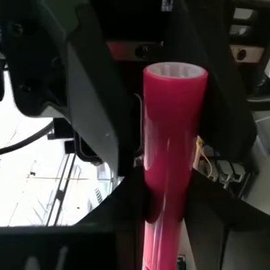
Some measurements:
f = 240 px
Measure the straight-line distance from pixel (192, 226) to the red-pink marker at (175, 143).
3 cm
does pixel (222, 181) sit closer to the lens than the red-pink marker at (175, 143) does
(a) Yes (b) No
b
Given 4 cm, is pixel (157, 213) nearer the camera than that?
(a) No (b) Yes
a
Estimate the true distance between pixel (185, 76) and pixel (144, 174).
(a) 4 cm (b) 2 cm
a
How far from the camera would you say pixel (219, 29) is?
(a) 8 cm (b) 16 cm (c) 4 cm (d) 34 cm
a
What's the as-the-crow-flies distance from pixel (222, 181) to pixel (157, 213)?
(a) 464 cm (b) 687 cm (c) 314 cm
c
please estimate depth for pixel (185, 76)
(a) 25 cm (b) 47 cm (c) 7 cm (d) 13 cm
c
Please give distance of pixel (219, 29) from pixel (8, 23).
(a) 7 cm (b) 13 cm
a
